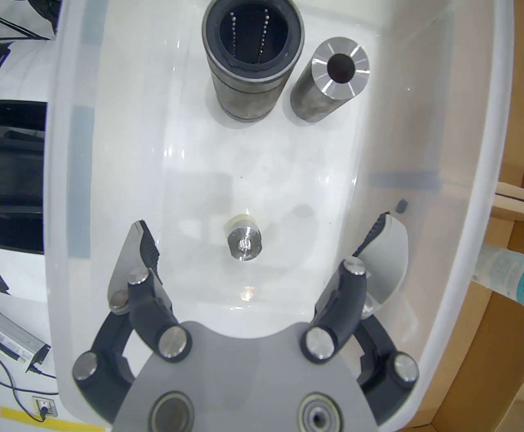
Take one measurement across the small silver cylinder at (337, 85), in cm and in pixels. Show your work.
True size ≈ 3.6 cm
Endpoints: (306, 67), (355, 96)
Size in pixels = √((355 − 306)² + (96 − 67)²) = 57 px
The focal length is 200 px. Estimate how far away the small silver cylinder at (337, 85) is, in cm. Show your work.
Distance from the camera = focal length × true size ÷ size in pixels = 200 × 3.6 ÷ 57 = 12.6 cm
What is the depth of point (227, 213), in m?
0.175
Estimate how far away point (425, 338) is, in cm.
10.2
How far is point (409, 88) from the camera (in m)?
0.130
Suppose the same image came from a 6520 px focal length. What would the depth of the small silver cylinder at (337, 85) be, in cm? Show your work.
Distance from the camera = focal length × true size ÷ size in pixels = 6520 × 3.6 ÷ 57 = 411.8 cm
